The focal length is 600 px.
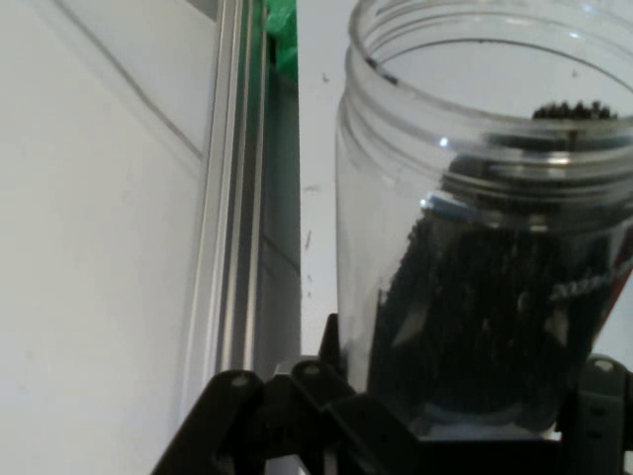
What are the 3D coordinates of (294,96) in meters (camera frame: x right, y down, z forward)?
(-0.037, -0.233, 0.988)

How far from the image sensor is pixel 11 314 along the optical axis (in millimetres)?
529

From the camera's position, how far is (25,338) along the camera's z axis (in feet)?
1.742

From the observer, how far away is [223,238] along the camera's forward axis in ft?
2.126

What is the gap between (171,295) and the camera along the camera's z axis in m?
0.658

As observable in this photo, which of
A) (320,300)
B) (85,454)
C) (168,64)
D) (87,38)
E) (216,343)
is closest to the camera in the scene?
(320,300)

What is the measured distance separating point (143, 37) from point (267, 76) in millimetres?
168

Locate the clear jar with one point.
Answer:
(485,237)

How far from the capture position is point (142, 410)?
587 millimetres

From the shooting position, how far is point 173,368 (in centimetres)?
62.3

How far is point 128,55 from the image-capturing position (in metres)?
0.738

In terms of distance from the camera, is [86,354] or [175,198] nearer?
[86,354]

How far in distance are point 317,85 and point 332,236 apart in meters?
0.184

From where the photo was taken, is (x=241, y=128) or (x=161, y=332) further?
(x=241, y=128)

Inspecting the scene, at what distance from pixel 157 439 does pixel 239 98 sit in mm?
417

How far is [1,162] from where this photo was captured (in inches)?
22.53

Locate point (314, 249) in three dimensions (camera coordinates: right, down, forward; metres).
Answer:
(-0.003, 0.011, 0.519)

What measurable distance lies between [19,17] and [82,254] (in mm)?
268
